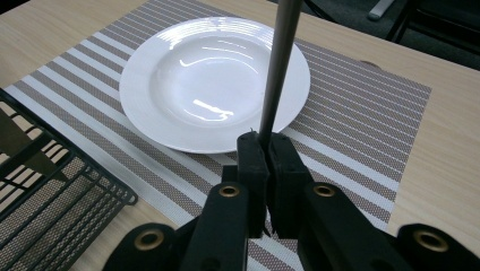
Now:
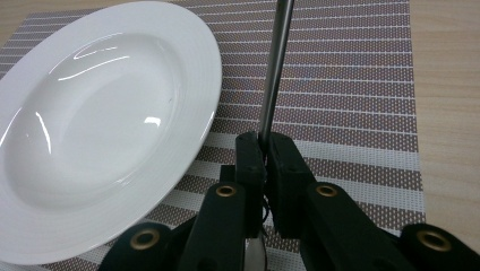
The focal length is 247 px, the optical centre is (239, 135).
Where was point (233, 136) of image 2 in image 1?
[294, 131]
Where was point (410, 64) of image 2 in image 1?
[414, 136]
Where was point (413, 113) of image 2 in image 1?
[404, 162]
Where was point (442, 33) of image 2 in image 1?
[438, 126]
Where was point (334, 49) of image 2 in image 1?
[373, 107]
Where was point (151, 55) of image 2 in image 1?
[257, 61]
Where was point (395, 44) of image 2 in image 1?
[410, 121]
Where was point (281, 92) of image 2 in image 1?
[331, 118]
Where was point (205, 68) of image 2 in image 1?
[297, 85]
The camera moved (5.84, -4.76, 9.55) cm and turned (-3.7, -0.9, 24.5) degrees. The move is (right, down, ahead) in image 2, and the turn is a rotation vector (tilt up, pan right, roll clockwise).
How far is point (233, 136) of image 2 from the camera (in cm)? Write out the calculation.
Same point in image 1: (294, 131)
Lens distortion: small
With the camera's turn undone = (294, 131) rotated by (3.7, 0.9, -24.5) degrees = (288, 92)
Shift in x = 288 - 233 = 55 px
Pixels from centre = 288 - 239 = 49 px
Depth = (focal length · move right - pixels from centre · move ahead) / shift = (247 · 5.84 - 49 · 9.55) / 55 = (1442.48 - 467.95) / 55 = 974.53 / 55 = 17.7 cm
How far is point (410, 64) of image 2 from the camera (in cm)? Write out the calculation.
Same point in image 1: (414, 136)
Lens distortion: small
With the camera's turn undone = (414, 136) rotated by (3.7, 0.9, -24.5) degrees = (403, 45)
Shift in y = 45 - 64 = -19 px
Pixels from centre = 45 - 135 = -90 px
Depth = (focal length · move down - pixels from centre · move ahead) / shift = (247 · (-4.76) - (-90) · 9.55) / (-19) = (-1175.72 - (-859.5)) / (-19) = -316.22 / (-19) = 16.6 cm
